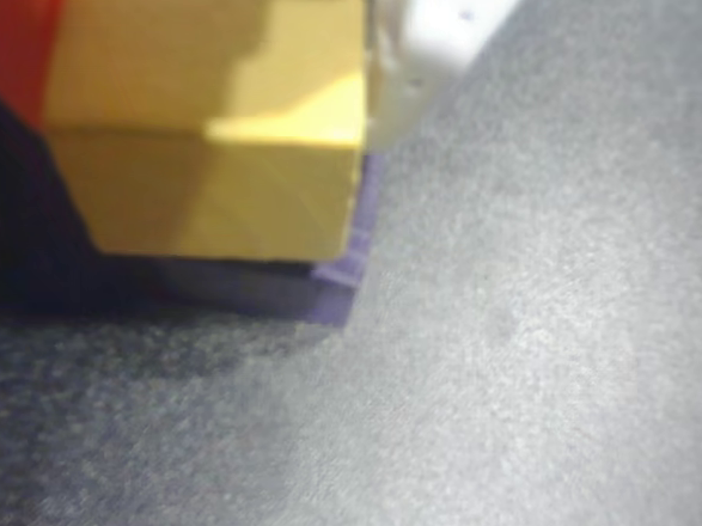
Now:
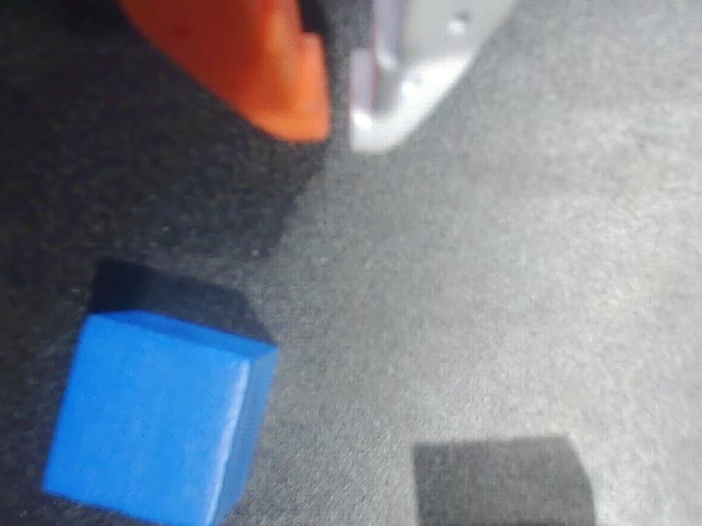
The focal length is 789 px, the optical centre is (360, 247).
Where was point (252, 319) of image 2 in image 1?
out of view
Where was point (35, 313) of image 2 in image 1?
out of view
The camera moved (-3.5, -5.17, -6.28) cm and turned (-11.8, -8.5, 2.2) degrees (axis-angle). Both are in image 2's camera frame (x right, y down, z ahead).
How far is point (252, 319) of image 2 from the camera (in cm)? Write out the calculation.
Same point in image 1: out of view, so can't triangulate
Depth ~ 18.7 cm
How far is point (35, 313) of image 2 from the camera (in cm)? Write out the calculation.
Same point in image 1: out of view, so can't triangulate
Depth ~ 18.5 cm
